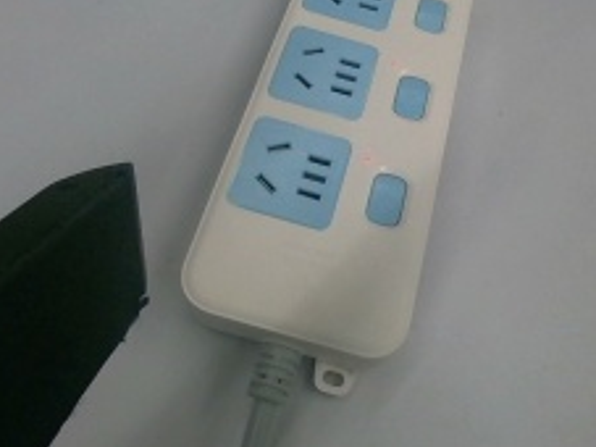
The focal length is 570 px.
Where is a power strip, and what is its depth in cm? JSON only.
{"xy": [303, 261], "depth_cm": 17.7}
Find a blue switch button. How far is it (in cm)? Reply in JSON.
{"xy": [389, 188], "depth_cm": 19.3}
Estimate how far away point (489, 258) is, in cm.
21.7
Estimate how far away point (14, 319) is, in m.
0.061
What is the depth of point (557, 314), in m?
0.211
